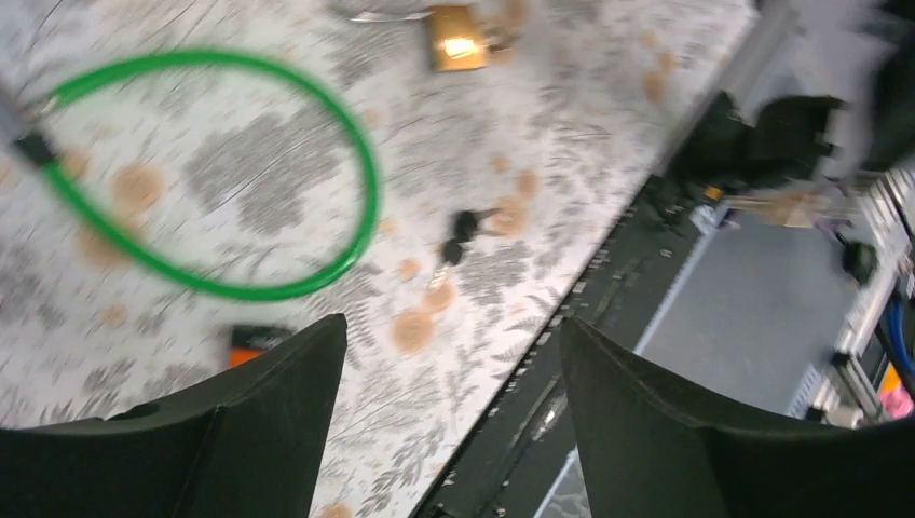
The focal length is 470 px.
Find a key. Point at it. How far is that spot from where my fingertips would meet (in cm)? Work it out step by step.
Where the fingertips would meet: at (452, 322), depth ≈ 14.9 cm
Key: at (452, 248), depth ≈ 43.5 cm
Ahead = object depth - fingertip depth = 43.5 - 14.9 = 28.6 cm
Right of the fingertips ≈ -0.4 cm
Down from the fingertips ≈ -3.3 cm
Total distance = √(ahead² + right² + down²) = √(28.6² + (-0.4)² + (-3.3)²) = 28.8 cm
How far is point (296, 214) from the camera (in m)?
0.38
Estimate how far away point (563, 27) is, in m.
0.49
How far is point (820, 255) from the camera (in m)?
0.74
